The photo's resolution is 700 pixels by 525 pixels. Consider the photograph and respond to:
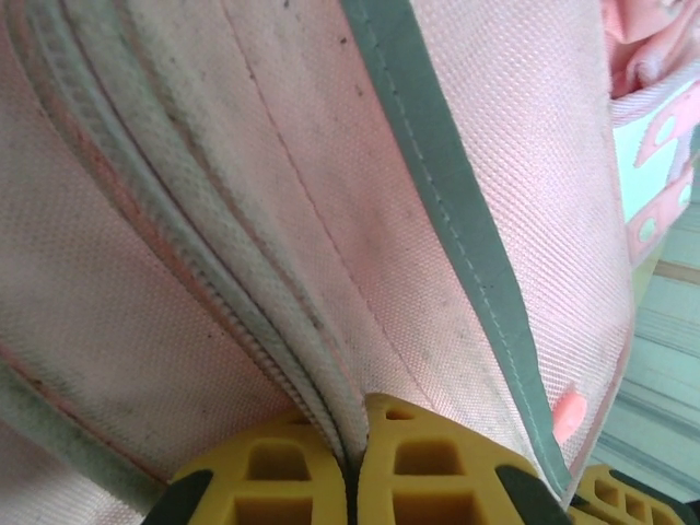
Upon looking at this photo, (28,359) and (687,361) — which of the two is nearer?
(28,359)

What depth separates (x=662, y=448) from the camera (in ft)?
2.10

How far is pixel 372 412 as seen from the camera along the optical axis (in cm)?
8.1

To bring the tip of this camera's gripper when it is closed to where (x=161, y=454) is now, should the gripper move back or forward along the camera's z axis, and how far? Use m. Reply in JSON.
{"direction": "back", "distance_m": 0.019}

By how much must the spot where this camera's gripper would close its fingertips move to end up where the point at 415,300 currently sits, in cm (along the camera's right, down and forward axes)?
(1.5, -2.5, 0.6)

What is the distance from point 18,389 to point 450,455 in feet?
0.21

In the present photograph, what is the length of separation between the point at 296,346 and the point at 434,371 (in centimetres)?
5.4

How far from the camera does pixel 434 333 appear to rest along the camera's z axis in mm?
104

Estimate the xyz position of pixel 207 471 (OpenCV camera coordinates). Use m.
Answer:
(-0.021, 0.032, 0.063)

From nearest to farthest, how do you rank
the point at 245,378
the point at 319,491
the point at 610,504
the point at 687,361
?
the point at 319,491 → the point at 245,378 → the point at 610,504 → the point at 687,361

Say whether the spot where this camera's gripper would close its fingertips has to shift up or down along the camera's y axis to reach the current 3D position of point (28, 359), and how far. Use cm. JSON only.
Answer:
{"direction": "up", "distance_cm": 2.0}

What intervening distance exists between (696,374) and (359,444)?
78.7 centimetres

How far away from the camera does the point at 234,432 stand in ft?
0.27

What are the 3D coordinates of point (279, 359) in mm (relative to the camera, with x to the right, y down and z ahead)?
(-10, 15, 66)

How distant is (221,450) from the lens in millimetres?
70

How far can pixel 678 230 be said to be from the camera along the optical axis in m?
0.70

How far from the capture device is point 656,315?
68.7 cm

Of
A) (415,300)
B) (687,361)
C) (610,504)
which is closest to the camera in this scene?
(415,300)

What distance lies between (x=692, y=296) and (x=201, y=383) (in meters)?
0.82

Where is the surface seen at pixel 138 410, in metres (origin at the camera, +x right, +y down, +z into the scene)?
(-0.035, 0.025, 0.071)

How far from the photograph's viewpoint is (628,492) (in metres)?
0.19

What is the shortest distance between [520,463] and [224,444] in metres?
0.05

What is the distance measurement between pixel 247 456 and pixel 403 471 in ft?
0.09

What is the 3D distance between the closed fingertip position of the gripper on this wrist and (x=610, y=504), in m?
0.17

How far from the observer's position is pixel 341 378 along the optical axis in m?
0.07

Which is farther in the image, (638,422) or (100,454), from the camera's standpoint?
(638,422)

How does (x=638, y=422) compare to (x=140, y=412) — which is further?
(x=638, y=422)
